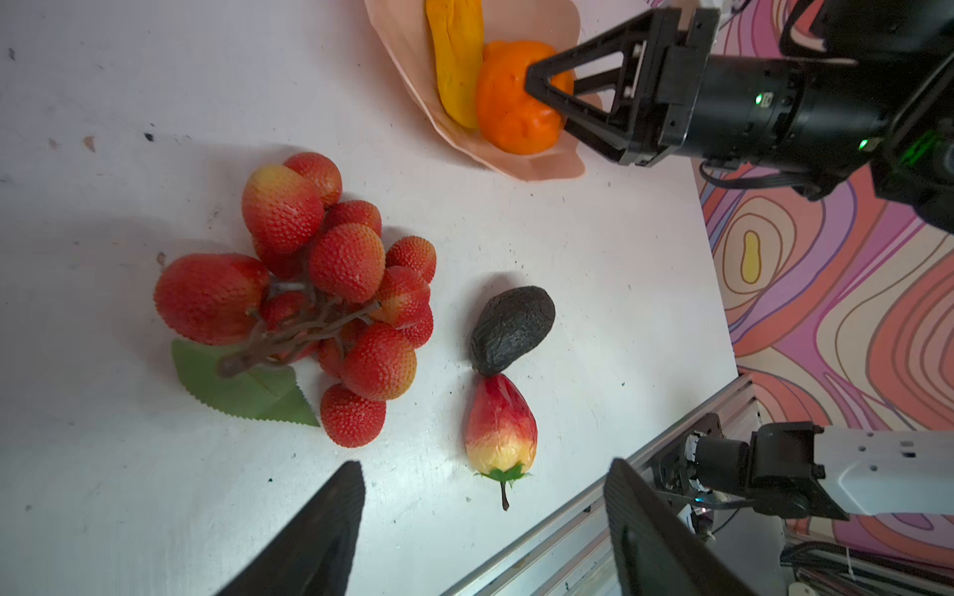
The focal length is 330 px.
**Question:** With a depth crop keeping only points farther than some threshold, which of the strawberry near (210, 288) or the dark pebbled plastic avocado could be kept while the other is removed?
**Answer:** the dark pebbled plastic avocado

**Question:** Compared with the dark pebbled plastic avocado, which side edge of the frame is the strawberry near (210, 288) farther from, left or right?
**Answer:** right

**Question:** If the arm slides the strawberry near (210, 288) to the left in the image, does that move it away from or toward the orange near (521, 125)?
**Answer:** away from

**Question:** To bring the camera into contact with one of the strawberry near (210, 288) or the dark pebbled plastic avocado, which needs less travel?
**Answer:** the strawberry

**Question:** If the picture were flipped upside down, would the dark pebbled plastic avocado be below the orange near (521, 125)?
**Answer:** no

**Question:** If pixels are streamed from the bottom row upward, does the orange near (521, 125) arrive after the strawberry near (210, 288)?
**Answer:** yes

